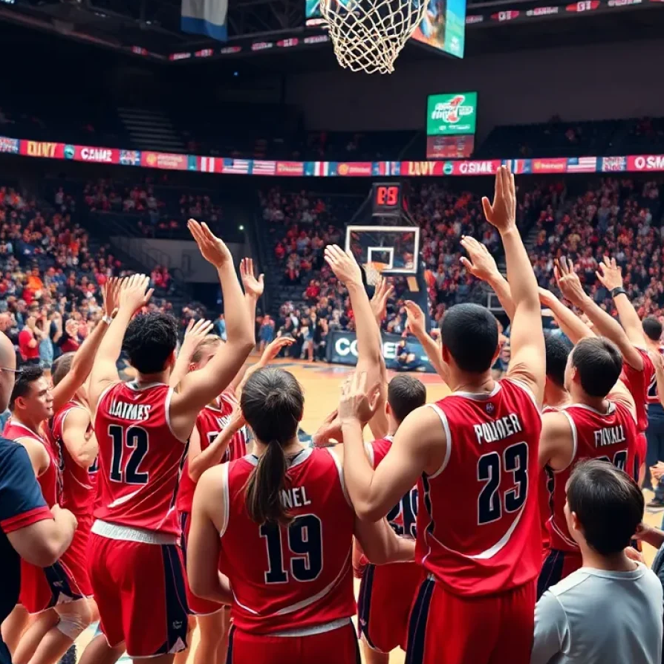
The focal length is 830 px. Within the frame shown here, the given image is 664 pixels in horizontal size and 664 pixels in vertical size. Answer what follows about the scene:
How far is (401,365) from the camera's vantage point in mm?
20814

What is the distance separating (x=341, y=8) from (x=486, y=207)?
14614 millimetres

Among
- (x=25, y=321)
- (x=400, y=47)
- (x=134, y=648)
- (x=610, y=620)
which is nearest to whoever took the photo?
(x=610, y=620)

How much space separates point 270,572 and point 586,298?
240cm

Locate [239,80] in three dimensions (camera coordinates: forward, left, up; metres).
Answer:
(32.09, 3.56, 9.66)

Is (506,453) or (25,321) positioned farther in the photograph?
(25,321)

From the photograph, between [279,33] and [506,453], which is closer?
[506,453]

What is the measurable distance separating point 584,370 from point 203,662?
227 centimetres

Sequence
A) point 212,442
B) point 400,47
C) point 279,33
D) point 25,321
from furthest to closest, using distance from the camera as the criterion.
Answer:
1. point 279,33
2. point 25,321
3. point 400,47
4. point 212,442

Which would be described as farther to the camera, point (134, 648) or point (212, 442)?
point (212, 442)

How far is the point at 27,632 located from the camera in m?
4.18

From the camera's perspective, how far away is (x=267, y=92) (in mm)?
32072

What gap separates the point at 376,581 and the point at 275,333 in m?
21.6

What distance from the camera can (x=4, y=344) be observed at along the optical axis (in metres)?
2.55

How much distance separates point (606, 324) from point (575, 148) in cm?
2294

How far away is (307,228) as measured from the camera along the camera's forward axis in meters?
29.7

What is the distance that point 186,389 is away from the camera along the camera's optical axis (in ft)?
11.0

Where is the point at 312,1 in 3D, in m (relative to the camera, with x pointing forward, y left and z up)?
(15.62, 0.37, 6.17)

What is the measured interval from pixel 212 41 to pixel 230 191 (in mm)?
5862

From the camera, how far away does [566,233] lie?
25.2m

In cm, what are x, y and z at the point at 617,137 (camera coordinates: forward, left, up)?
(2564, -872, 595)

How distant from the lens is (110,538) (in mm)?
3467

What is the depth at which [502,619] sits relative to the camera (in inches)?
108
